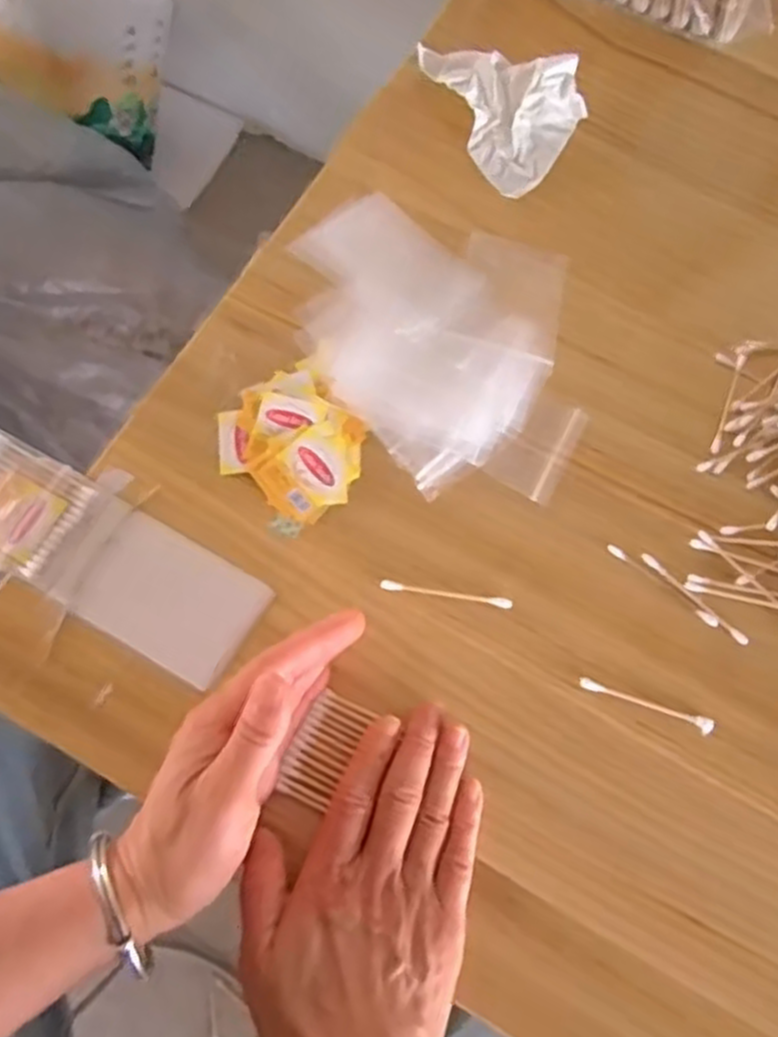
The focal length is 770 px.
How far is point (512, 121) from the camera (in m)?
0.54
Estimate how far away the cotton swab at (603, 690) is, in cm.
43.0
